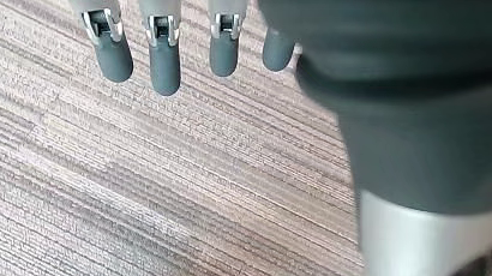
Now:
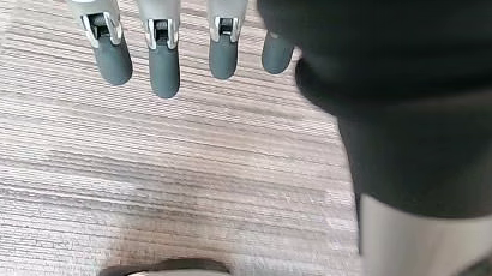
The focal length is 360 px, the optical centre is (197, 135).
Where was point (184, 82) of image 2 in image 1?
[276, 132]
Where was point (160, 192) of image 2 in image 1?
[217, 251]
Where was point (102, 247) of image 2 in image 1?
out of view
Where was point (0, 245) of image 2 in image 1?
[20, 254]
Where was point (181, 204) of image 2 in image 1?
[239, 275]
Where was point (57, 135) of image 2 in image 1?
[123, 148]
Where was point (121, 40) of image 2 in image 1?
on the gripper
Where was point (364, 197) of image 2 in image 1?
on the gripper
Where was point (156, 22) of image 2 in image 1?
on the gripper
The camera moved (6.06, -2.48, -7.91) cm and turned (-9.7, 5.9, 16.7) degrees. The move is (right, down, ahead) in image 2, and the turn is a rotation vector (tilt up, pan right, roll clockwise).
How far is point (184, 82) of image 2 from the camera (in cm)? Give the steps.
Same point in image 1: (276, 132)
Lens distortion: small
Without the rotation = (276, 132) rotated by (9.7, -5.9, -16.7) degrees = (226, 54)
Shift in x = 226 − 184 = 42 px
Pixels from centre = 226 − 197 = 29 px
Depth = (focal length × move right − pixels from centre × move ahead) / shift = (360 × 6.06 − 29 × (-7.91)) / 42 = (2181.6 − (-229.39)) / 42 = 2410.99 / 42 = 57.4 cm
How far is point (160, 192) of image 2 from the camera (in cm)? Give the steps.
Same point in image 1: (217, 251)
Lens distortion: small
Without the rotation = (217, 251) rotated by (9.7, -5.9, -16.7) degrees = (203, 182)
Shift in x = 203 − 160 = 43 px
Pixels from centre = 203 − 197 = 6 px
Depth = (focal length × move right − pixels from centre × move ahead) / shift = (360 × 6.06 − 6 × (-7.91)) / 43 = (2181.6 − (-47.46)) / 43 = 2229.06 / 43 = 51.8 cm
